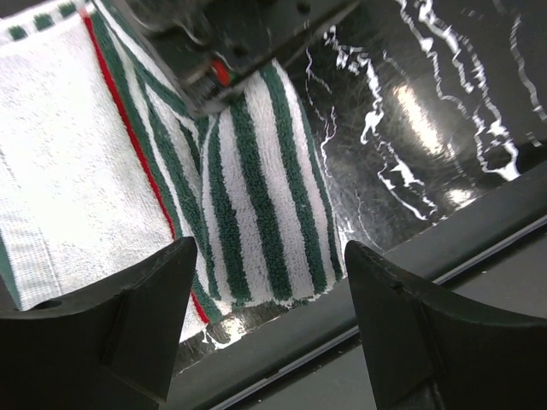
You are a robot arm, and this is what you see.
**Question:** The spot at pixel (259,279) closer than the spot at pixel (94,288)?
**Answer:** Nope.

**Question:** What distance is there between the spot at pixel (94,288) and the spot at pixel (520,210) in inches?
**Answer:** 9.8

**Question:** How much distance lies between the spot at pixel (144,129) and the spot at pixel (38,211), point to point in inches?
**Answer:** 2.9

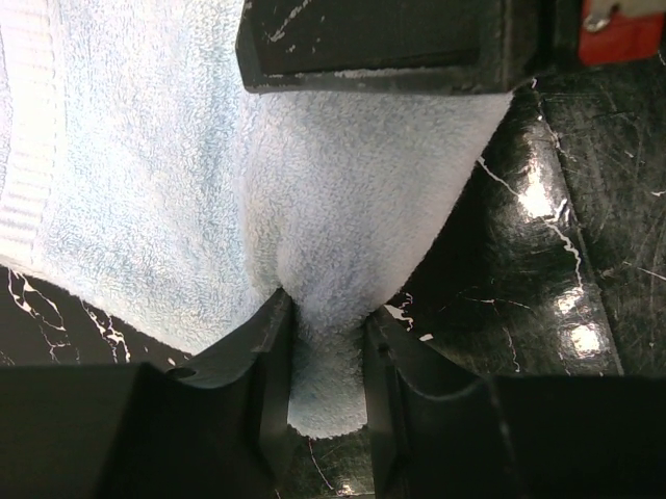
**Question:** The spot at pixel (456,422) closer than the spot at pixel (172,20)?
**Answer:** Yep.

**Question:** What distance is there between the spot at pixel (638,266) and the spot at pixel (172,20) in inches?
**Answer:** 6.7

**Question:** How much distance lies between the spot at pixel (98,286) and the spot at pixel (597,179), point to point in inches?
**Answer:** 7.2

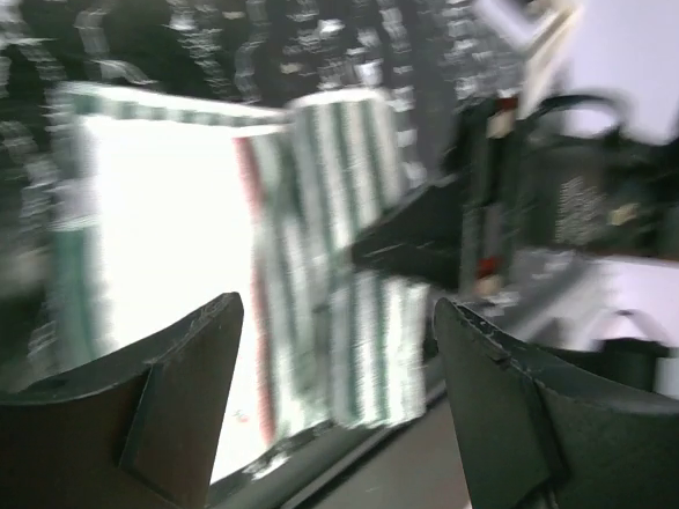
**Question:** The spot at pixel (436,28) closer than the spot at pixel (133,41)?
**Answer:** Nope.

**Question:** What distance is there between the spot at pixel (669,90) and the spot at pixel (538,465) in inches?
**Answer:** 28.5

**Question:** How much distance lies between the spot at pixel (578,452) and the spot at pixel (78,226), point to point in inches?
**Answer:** 9.1

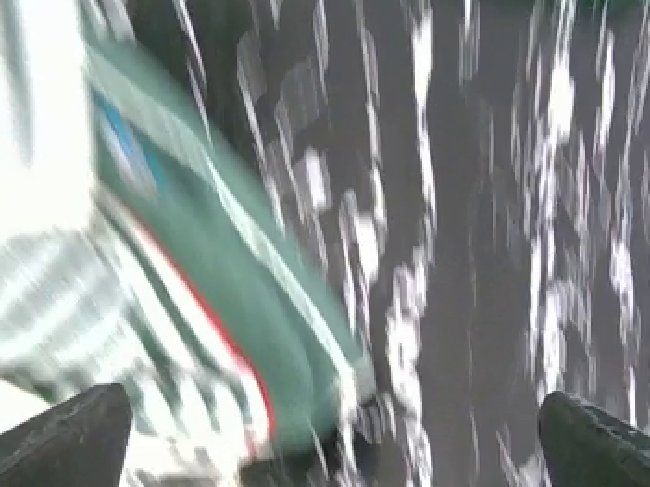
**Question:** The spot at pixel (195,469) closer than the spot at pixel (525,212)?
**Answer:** Yep.

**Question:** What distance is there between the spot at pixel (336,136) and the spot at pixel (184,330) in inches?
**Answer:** 5.0

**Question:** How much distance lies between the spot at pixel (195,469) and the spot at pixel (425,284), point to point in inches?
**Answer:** 6.5

